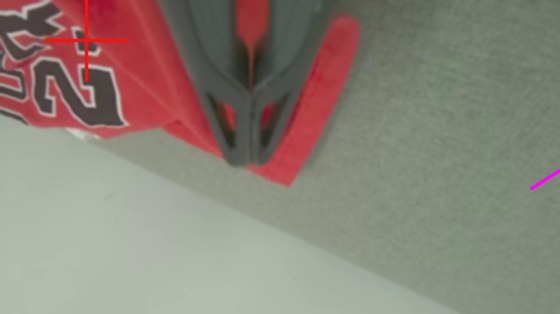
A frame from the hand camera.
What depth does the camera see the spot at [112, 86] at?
0.227 m
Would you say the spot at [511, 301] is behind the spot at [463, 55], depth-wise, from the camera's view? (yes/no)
yes
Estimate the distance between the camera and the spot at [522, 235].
0.214 m
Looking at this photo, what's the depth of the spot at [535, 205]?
0.195 m
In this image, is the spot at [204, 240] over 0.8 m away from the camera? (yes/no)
no
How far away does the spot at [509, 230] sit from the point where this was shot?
0.217 m
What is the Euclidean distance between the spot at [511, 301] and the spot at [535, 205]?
0.118 m
